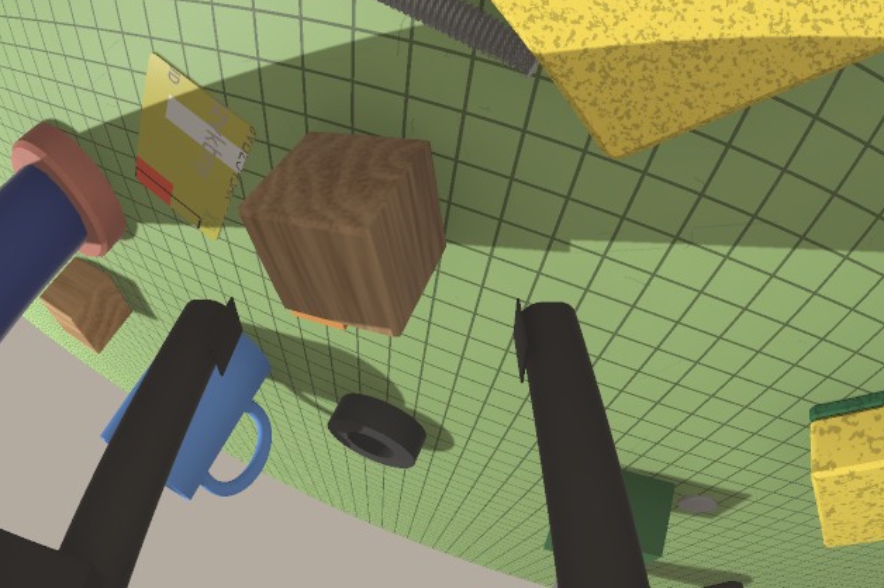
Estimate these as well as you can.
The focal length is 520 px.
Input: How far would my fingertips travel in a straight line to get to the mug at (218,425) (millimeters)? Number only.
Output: 212
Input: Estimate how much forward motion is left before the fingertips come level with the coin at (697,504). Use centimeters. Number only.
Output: 4.3
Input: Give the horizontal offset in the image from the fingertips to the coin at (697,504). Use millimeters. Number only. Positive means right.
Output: 166
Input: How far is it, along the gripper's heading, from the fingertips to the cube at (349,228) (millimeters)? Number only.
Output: 15
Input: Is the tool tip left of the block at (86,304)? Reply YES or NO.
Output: NO
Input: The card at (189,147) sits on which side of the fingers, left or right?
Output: left
